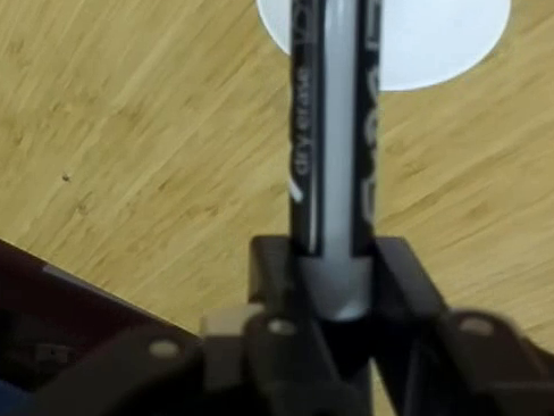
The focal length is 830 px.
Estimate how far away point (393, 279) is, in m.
0.152
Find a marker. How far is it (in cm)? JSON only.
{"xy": [338, 66], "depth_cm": 15.0}
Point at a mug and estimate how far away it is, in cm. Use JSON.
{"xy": [452, 2], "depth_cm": 24.6}
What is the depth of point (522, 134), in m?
0.393
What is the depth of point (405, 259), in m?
0.157
